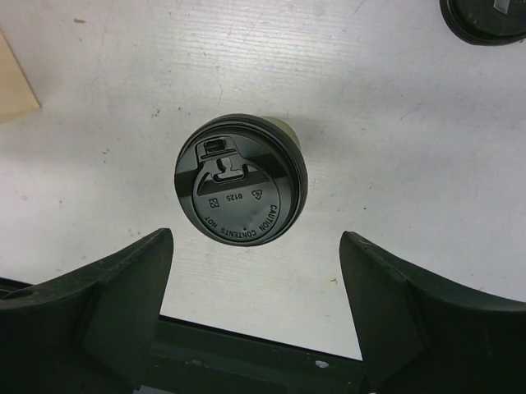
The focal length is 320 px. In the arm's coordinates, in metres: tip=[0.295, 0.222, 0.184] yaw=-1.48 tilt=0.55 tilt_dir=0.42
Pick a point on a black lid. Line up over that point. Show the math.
Black lid: pixel (242, 171)
Where the gripper would land: (274, 195)
Offset right in the image ≈ -0.020 m
Offset up in the image ≈ 0.014 m
Image right, in the arm's axes = (cos(yaw), sin(yaw)) = (cos(-1.48), sin(-1.48)) = (0.091, -0.996)
Image up, in the arm's axes = (-sin(yaw), cos(yaw)) = (0.996, 0.091)
Move = offset right * image right + offset up * image up = -0.020 * (0.091, -0.996) + 0.014 * (0.996, 0.091) = (0.012, 0.021) m
Target = tip + move = (0.295, 0.222) + (0.012, 0.021) = (0.307, 0.243) m
Distance to move = sqrt(0.012^2 + 0.021^2) = 0.024 m
Lined up already (within 0.02 m)? 0.024 >= 0.02, so no
